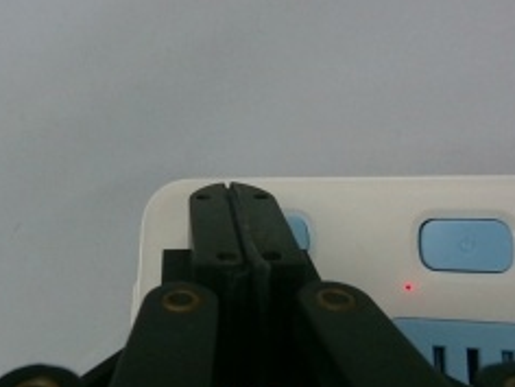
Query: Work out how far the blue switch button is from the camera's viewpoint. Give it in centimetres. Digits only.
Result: 10
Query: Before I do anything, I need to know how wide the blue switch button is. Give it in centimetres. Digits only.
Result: 1
